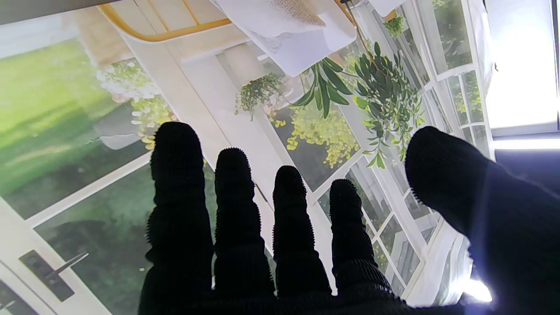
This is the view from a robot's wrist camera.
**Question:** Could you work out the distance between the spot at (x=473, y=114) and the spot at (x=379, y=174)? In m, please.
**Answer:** 0.644 m

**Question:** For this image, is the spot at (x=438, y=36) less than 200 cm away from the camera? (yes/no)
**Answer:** yes

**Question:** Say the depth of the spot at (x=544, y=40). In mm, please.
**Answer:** 2285 mm

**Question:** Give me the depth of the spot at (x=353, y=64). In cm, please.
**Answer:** 60.6 cm

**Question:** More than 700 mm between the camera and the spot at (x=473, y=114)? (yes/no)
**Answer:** yes

